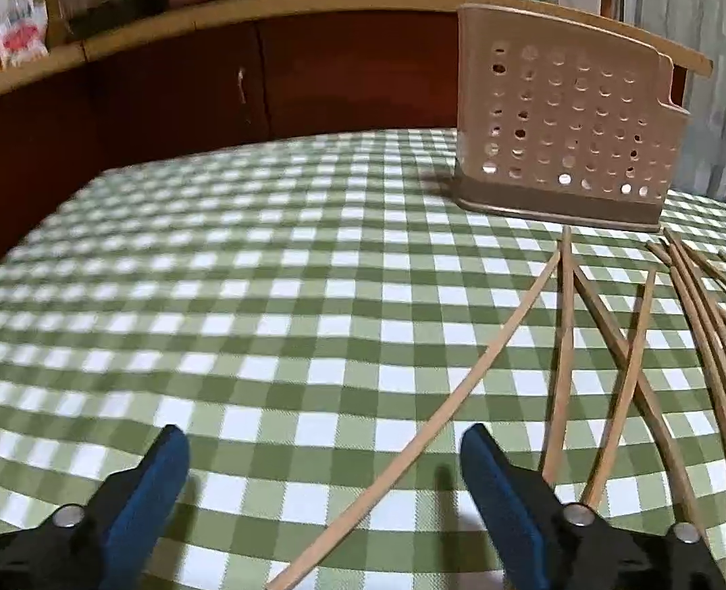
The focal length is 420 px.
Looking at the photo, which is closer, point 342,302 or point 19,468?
point 19,468

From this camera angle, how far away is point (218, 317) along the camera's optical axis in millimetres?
197

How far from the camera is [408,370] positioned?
170 mm

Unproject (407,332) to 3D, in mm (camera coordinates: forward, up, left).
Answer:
(189, -17, -20)

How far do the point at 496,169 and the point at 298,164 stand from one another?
0.592ft

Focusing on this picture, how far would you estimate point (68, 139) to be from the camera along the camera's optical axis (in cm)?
57.3

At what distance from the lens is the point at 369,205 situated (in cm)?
29.3

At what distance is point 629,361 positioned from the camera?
158 mm

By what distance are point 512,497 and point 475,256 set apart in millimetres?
176

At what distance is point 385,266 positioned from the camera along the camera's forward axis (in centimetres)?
23.1

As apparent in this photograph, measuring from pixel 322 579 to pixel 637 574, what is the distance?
8.8 cm

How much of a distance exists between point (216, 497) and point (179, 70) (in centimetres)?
70.1

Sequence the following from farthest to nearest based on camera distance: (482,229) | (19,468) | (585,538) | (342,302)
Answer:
(482,229) > (342,302) > (19,468) > (585,538)

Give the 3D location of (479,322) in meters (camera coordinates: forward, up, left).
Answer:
(0.194, -0.013, -0.056)

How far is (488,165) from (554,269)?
3.45 inches

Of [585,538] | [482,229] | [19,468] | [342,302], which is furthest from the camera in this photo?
[482,229]

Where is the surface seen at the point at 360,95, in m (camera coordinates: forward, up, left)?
(0.609, 0.317, -0.001)

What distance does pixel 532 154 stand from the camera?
25.7cm

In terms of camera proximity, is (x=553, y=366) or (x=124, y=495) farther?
(x=553, y=366)

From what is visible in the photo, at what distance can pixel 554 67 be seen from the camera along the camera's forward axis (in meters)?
0.216

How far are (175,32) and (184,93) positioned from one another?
4.60 inches

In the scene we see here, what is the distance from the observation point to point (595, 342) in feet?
0.599

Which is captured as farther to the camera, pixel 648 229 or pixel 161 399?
pixel 648 229
